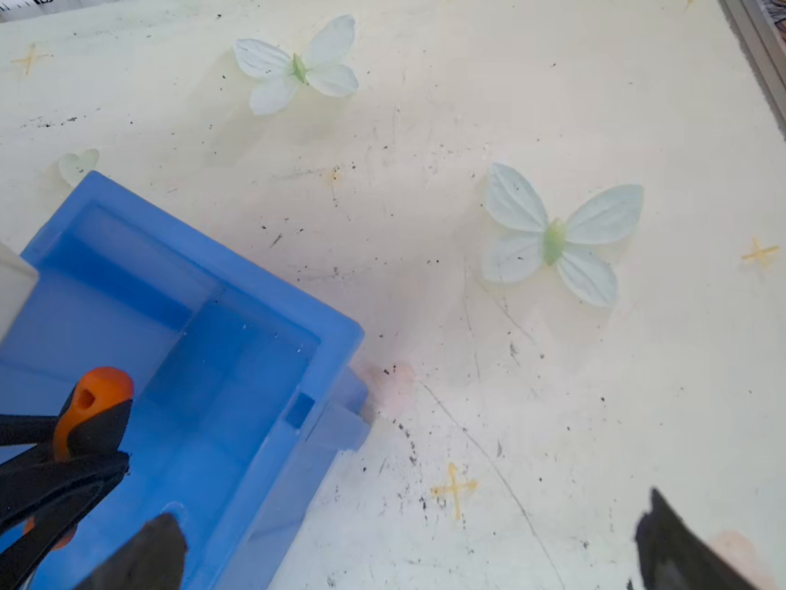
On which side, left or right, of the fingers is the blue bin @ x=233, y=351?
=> For the blue bin @ x=233, y=351, it's left.
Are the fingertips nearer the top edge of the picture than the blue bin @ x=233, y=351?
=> No.
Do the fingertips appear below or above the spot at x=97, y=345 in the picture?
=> In the picture, the fingertips are below the spot at x=97, y=345.
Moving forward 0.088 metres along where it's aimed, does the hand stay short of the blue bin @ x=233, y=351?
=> Yes
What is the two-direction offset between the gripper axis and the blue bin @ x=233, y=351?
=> Move the gripper 0.111 metres left and 0.088 metres down.
